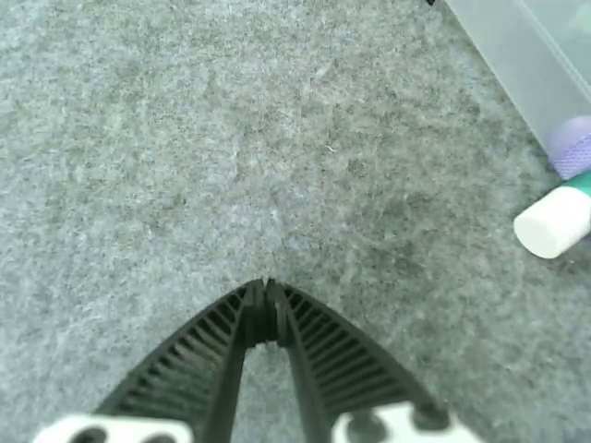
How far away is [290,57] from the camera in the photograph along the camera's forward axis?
0.565 feet

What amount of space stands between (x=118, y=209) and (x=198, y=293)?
0.142 ft

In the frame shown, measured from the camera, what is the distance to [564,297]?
6.11 inches

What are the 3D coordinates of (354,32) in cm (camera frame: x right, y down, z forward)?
(2.3, -7.9, 17.7)

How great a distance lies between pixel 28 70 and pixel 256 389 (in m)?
0.151

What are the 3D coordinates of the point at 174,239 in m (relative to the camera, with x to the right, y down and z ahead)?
(-0.046, 0.007, 0.152)

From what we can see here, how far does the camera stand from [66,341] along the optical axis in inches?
5.60

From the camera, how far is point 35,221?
15.1 centimetres

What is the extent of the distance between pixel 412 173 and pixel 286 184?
4.9 centimetres

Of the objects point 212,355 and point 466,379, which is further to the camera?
point 466,379

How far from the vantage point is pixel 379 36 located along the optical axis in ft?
0.580

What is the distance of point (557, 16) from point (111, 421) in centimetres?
21.4

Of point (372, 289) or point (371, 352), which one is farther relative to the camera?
point (372, 289)

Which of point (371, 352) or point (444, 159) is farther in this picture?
point (444, 159)

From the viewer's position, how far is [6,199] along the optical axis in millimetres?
153

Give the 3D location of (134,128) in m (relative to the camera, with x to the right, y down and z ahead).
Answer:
(-0.064, -0.036, 0.162)

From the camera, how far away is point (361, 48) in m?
0.175

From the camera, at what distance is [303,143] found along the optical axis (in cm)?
16.4

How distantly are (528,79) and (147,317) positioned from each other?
6.93 inches

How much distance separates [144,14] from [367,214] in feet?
0.400

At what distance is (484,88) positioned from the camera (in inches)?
6.83
